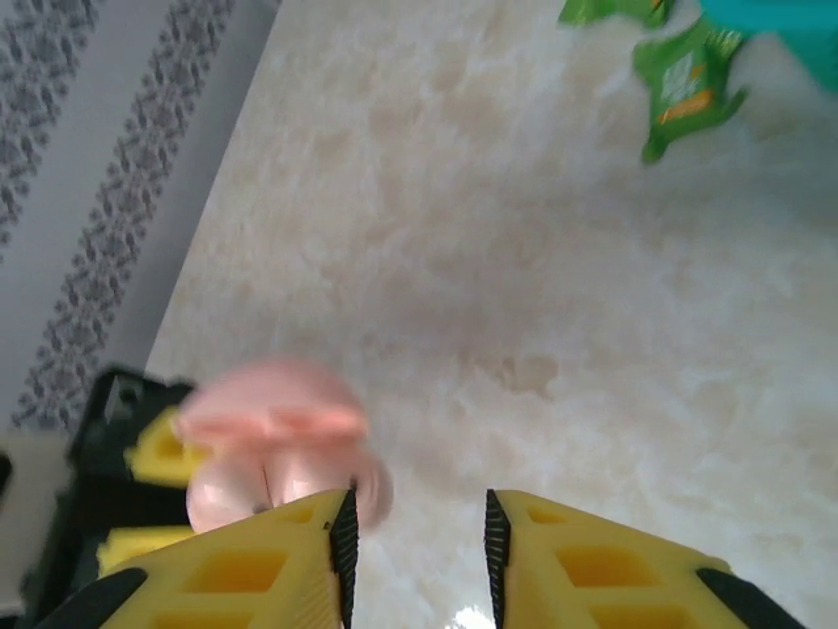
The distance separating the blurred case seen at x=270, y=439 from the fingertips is 0.047 meters.
